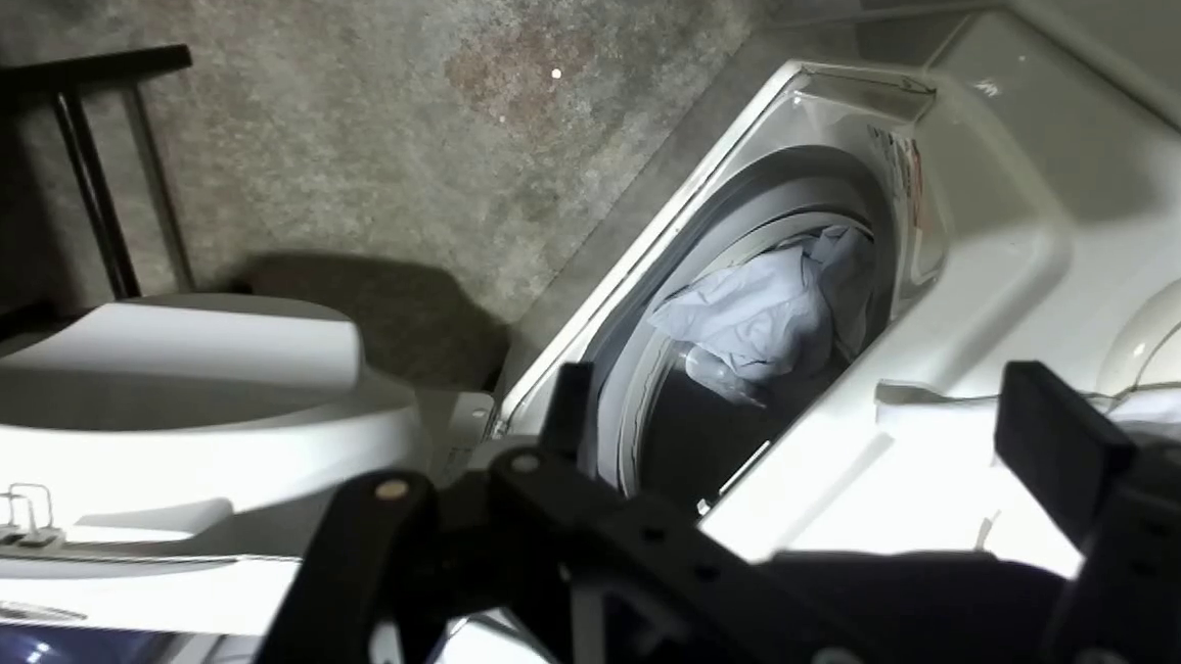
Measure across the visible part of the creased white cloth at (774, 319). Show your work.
True span ~ 16.3 cm
Opposite edges: (751, 260), (796, 372)
Apparent span = sqrt((796 - 751)**2 + (372 - 260)**2) = 121 px
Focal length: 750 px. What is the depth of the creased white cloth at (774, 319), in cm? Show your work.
Depth = focal length * true span / apparent span = 750 * 16.3 / 121 = 101.0 cm
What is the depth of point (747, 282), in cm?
97.3
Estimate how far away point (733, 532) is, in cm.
52.6
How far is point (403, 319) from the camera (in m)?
1.35
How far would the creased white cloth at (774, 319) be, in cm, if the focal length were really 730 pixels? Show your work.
Depth = focal length * true span / apparent span = 730 * 16.3 / 121 = 98.3 cm
